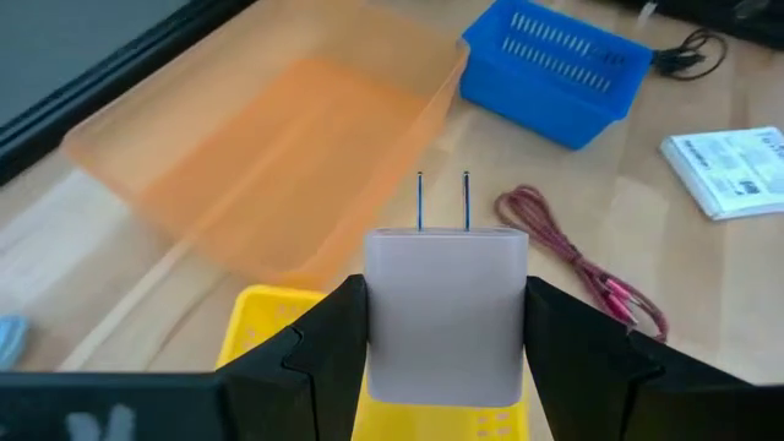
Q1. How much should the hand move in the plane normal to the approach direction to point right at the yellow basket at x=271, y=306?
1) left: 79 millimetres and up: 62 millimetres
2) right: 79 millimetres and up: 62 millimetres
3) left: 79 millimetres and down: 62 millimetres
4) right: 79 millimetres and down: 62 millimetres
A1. 3)

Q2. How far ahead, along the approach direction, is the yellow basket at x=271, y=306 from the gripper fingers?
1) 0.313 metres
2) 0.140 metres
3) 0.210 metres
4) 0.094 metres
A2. 4)

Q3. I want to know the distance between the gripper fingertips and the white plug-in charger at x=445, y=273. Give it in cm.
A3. 1.2 centimetres.

